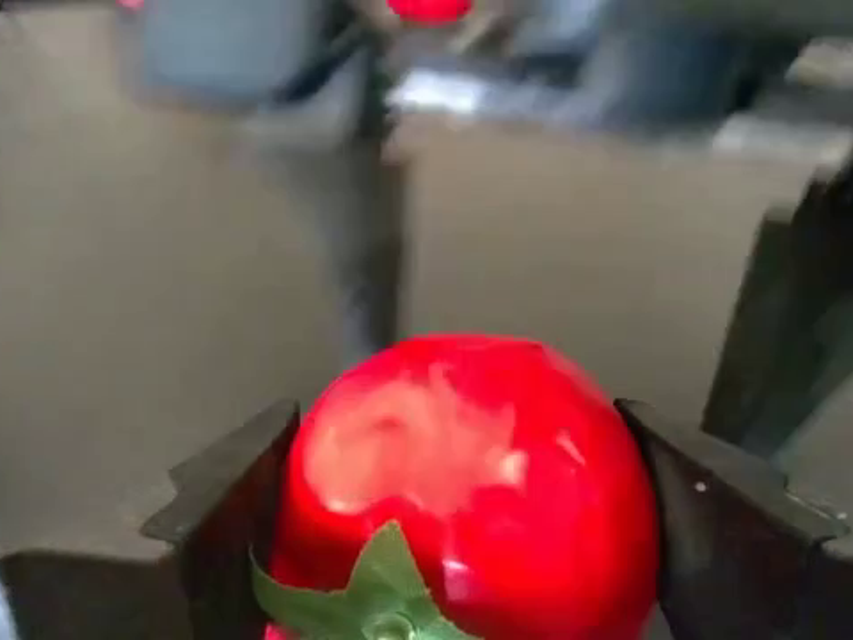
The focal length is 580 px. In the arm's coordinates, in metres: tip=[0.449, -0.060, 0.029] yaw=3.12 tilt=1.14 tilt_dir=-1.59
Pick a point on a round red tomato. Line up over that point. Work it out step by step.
Round red tomato: pixel (462, 489)
Going straight down, the gripper lands at: (457, 426)
Offset right in the picture ≈ -0.002 m
Offset up in the picture ≈ -0.027 m
Picture right, in the arm's axes = (cos(yaw), sin(yaw)) = (cos(3.12), sin(3.12)) = (-1.000, 0.022)
Picture up, in the arm's axes = (-sin(yaw), cos(yaw)) = (-0.022, -1.000)
Move = offset right × picture right + offset up × picture up = -0.002 × (-1.000, 0.022) + (-0.027) × (-0.022, -1.000) = (0.003, 0.027) m
Goal = tip + move = (0.449, -0.060) + (0.003, 0.027) = (0.452, -0.033) m
Distance to move = √(0.003² + 0.027²) = 0.027 m
Lined up before moving (within 0.02 m)? 0.027 ≥ 0.02, so no
